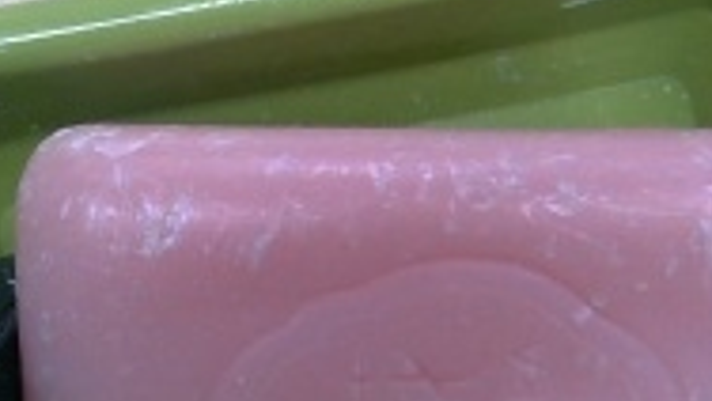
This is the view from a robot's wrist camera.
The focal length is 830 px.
Find the pink soap and give the pixel. x=437, y=395
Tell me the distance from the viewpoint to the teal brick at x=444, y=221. Not found.
Find the real distance, not the image one, between the spot at pixel x=418, y=9 and the spot at pixel x=282, y=172. Around 28 mm.
What's the distance from my viewpoint to the spot at pixel x=698, y=92? Around 114 mm.
